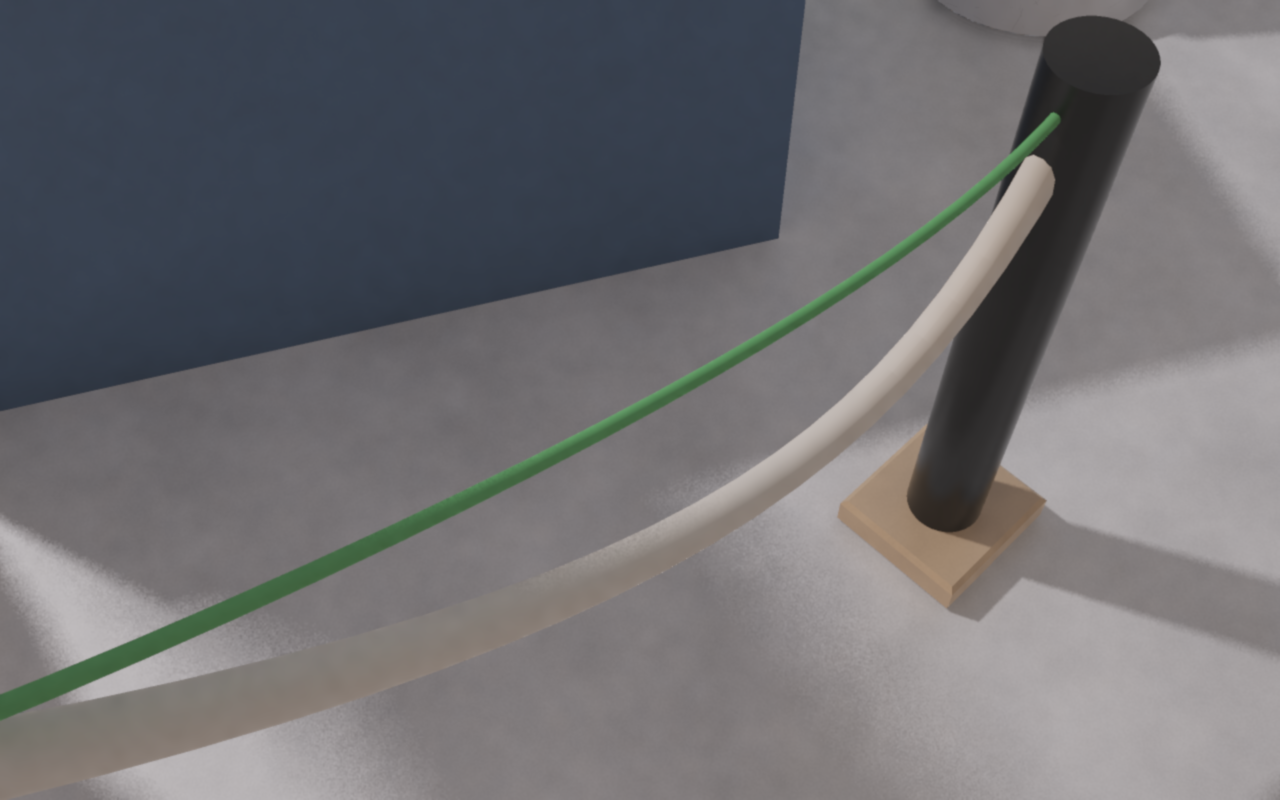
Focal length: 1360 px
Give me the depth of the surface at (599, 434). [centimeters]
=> 26.1
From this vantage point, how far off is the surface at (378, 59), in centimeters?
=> 47.4
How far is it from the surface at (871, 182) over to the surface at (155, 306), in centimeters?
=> 32.4
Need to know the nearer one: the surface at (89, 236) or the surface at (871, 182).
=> surface at (89, 236)
